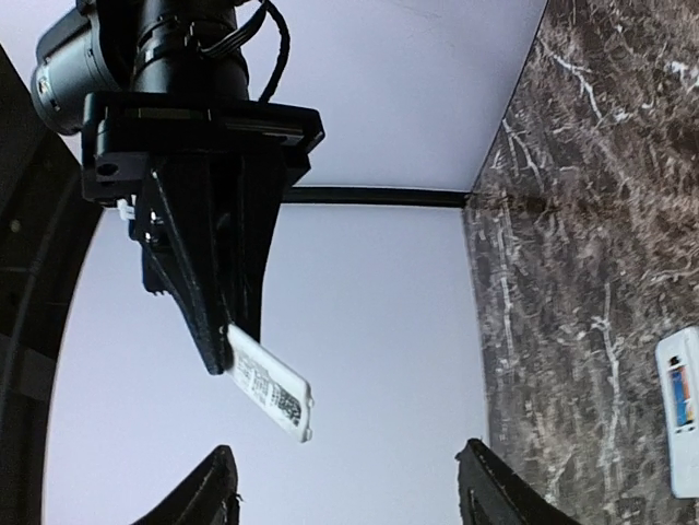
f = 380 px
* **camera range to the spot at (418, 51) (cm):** 54.7
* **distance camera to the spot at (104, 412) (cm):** 64.5
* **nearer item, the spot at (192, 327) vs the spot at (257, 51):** spot at (192, 327)
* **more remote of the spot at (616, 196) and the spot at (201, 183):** spot at (616, 196)
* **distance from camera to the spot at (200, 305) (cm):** 12.2
